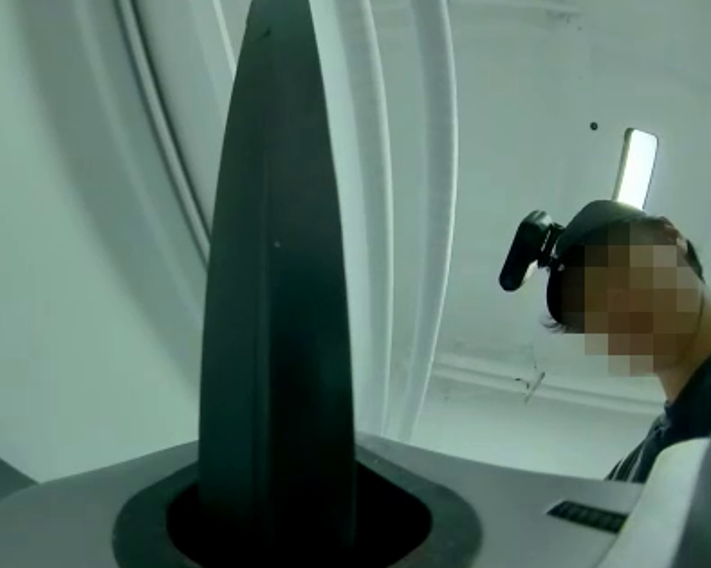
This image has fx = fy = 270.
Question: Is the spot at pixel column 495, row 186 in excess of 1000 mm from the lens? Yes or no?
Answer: yes

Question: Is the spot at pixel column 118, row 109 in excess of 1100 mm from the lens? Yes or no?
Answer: no

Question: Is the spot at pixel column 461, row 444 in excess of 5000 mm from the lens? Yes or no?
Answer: no

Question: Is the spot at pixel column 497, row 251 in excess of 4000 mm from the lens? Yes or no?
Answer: no

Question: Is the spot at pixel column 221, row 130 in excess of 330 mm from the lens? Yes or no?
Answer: yes

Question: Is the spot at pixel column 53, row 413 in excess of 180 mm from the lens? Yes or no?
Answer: yes

